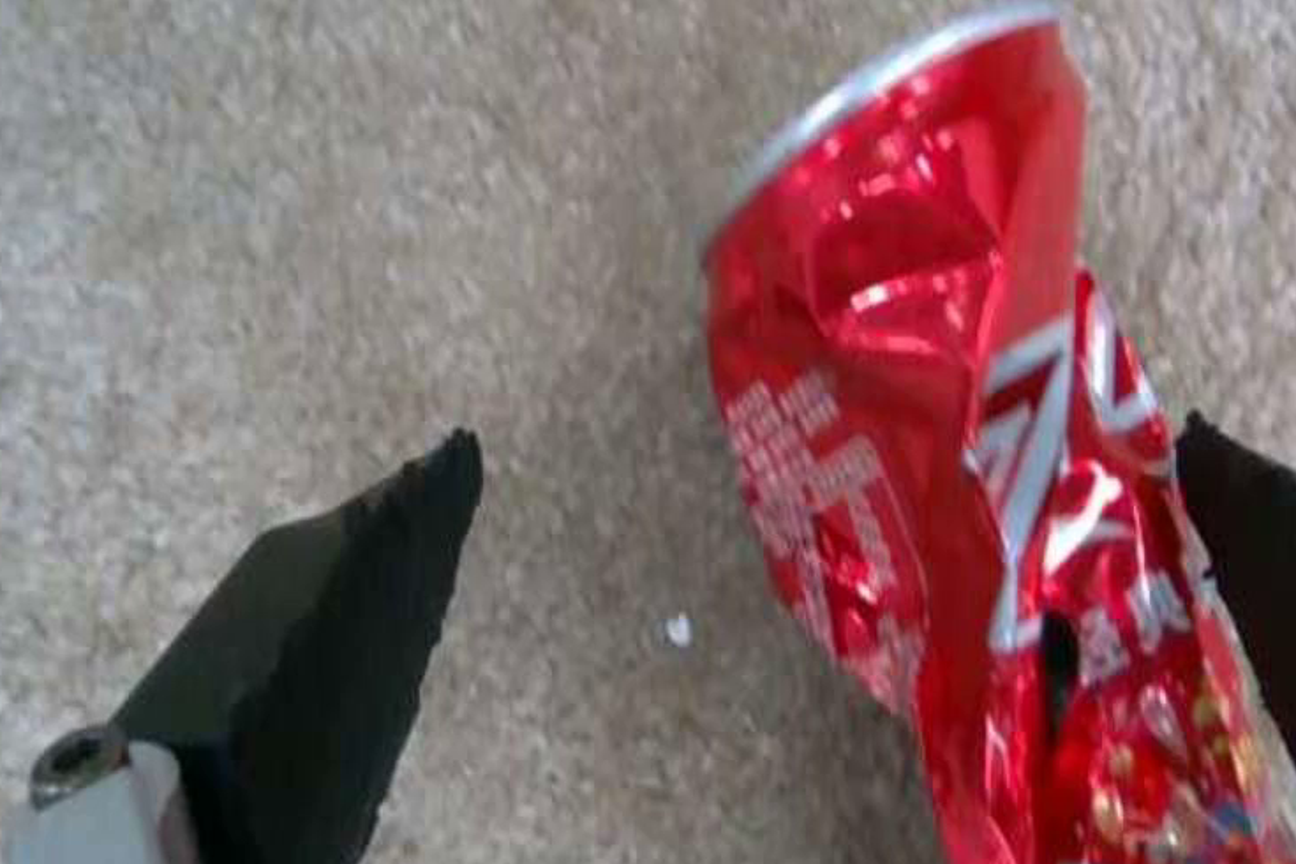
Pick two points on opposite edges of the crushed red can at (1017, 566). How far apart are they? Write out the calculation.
Real span ~ 5.5 cm
Endpoints: (811, 634), (1185, 512)
Apparent span = sqrt((1185 - 811)**2 + (634 - 512)**2) = 393 px
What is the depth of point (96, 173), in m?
0.137
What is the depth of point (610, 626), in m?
0.134
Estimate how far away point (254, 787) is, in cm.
6.7
